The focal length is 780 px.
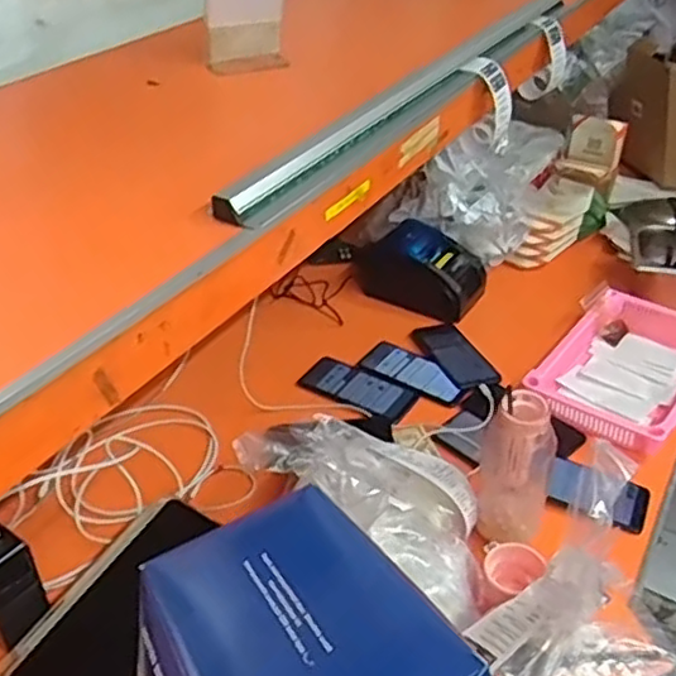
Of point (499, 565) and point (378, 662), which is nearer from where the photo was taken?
point (378, 662)

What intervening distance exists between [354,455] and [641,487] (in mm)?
374

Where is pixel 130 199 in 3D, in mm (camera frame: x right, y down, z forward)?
(-260, -175, 991)

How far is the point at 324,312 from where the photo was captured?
128.8 centimetres

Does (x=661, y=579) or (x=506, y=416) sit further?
(x=661, y=579)

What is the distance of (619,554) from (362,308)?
0.586 meters

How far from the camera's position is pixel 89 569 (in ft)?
2.829

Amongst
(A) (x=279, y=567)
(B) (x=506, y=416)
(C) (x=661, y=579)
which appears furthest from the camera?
(C) (x=661, y=579)

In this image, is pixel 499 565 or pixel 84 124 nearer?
pixel 499 565

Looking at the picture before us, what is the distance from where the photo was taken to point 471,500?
86.3 centimetres

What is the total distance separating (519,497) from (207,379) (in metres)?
0.489

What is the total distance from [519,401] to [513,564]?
17.7cm

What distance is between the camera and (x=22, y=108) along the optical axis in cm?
94.2

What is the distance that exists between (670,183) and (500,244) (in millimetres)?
545

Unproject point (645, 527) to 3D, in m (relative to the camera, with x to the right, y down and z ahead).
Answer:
(0.370, 0.228, 0.926)

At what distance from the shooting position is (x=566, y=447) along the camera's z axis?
1059 mm

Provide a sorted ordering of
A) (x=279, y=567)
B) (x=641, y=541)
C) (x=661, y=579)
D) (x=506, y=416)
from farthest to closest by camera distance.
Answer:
1. (x=661, y=579)
2. (x=641, y=541)
3. (x=506, y=416)
4. (x=279, y=567)

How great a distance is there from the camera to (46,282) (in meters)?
1.016

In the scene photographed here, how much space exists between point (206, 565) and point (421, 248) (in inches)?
36.54

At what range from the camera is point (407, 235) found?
1.273m

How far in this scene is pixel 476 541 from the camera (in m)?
0.902

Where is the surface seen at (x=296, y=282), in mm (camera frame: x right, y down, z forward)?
(-72, -97, 1363)

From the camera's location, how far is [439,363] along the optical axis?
118.3cm
